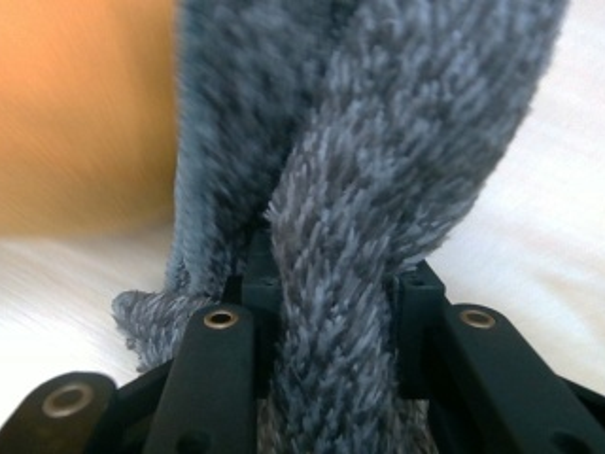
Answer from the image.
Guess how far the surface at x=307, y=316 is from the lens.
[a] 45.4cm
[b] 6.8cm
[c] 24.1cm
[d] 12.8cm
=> b
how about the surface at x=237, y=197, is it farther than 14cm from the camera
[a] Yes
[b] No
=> b
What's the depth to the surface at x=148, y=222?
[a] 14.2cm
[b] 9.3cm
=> a
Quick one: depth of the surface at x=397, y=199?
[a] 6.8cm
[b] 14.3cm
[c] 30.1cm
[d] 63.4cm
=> a
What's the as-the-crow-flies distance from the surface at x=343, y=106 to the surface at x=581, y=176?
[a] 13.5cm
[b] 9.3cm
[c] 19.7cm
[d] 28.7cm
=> a
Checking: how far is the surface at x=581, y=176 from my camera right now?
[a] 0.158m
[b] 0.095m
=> a
